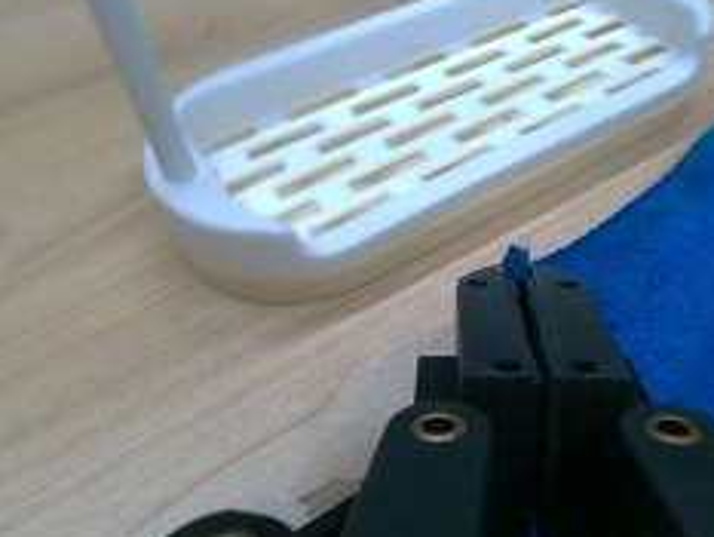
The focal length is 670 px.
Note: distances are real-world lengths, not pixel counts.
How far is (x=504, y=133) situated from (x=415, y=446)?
0.127 metres

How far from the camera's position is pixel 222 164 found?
0.592ft

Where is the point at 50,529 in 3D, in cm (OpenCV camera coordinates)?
(-5.7, 5.0, 13.4)

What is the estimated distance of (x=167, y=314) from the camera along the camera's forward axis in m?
0.165

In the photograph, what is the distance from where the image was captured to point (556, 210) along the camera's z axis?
173mm

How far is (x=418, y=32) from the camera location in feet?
0.655

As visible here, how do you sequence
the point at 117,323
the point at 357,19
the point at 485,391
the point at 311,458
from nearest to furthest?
the point at 485,391, the point at 311,458, the point at 117,323, the point at 357,19

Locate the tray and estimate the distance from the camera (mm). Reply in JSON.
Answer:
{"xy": [430, 115], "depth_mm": 186}

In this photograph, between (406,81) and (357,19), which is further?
(357,19)

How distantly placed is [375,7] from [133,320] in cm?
15.0

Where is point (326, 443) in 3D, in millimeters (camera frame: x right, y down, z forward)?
(-6, 36, 138)

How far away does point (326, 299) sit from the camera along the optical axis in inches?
6.38

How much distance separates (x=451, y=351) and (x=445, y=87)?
0.085 meters

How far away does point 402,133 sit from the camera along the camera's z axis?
7.16 inches

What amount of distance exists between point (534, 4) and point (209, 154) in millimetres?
115

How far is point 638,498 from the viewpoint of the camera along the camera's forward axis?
6.2 centimetres

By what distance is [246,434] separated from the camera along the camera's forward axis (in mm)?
142
